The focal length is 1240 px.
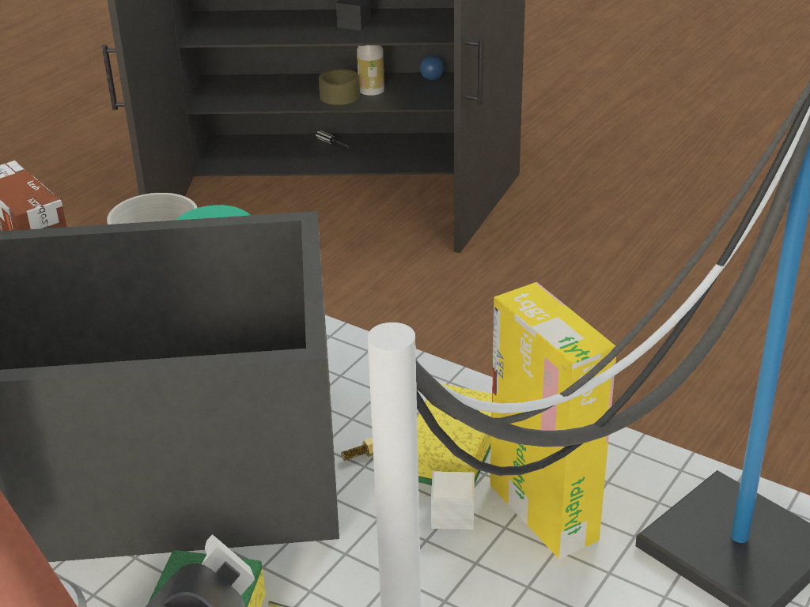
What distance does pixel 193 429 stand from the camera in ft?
2.838

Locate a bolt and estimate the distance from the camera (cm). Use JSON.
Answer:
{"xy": [359, 450], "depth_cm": 100.7}

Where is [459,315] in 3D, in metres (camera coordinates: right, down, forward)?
(0.108, 0.024, 2.452)

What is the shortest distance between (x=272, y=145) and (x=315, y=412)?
2267 millimetres

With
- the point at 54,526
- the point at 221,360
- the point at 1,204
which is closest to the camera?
the point at 221,360

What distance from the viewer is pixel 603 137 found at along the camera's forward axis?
3.075 metres

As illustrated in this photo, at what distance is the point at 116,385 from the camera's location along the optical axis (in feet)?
2.748

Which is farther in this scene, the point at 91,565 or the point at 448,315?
the point at 448,315

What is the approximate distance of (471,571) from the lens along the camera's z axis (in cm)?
90.6

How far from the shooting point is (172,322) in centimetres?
103.7

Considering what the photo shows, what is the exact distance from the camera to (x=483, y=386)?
1086mm

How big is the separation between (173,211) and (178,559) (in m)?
0.422

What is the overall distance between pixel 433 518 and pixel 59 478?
27.4cm

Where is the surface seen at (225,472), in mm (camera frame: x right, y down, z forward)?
(-128, 121, 889)

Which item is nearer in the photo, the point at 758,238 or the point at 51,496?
the point at 758,238

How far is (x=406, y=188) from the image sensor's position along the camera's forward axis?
2882mm

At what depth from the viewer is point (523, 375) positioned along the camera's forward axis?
2.874 ft

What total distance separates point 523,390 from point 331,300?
1.641m

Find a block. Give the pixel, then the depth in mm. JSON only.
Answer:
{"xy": [452, 500], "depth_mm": 924}
